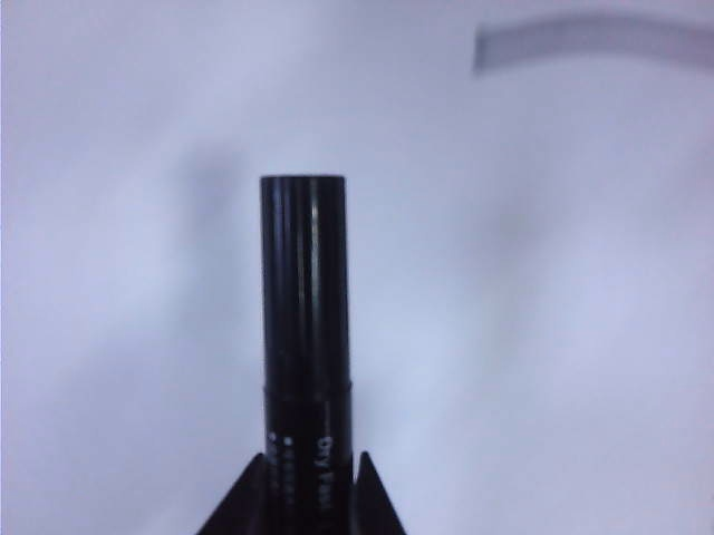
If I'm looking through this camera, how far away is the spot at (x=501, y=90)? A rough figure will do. Approx. 15 centimetres
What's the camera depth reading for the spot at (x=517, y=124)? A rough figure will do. Approx. 15 centimetres
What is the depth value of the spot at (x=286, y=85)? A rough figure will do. Approx. 15 centimetres
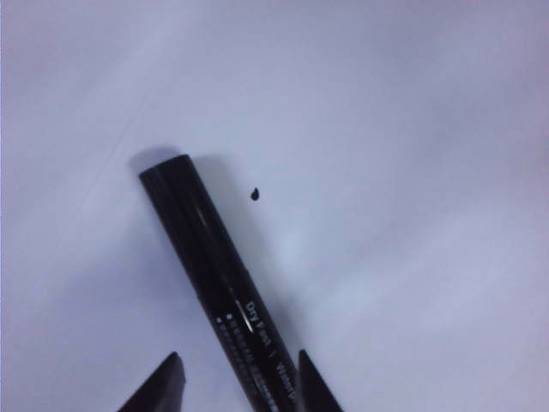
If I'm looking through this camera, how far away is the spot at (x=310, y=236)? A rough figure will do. Approx. 12 centimetres
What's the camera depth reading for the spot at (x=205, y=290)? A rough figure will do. Approx. 11 centimetres
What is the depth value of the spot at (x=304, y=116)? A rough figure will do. Approx. 12 centimetres
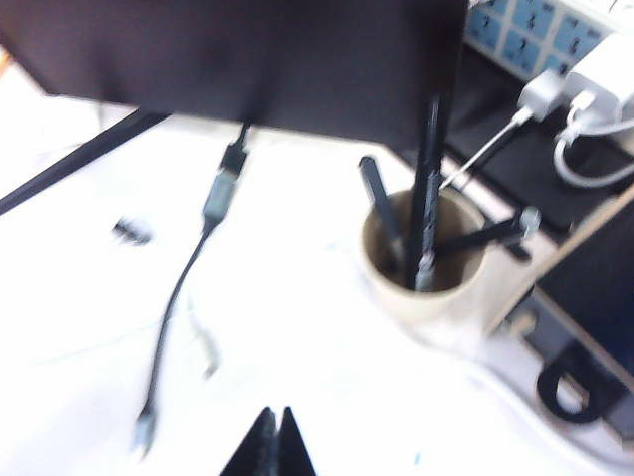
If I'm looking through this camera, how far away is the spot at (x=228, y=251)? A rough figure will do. Approx. 39 centimetres
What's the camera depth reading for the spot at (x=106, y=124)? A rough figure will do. Approx. 46 centimetres
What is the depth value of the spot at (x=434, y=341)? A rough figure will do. Approx. 33 centimetres
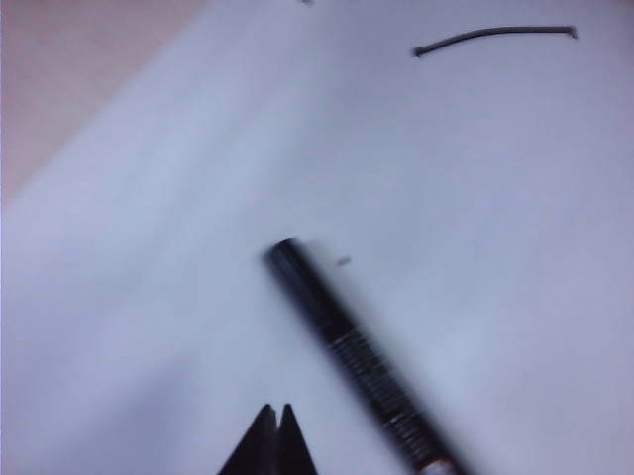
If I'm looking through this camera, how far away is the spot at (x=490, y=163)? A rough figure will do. Approx. 20 centimetres
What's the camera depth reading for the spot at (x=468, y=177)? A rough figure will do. Approx. 20 centimetres
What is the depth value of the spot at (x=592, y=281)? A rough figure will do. Approx. 19 centimetres
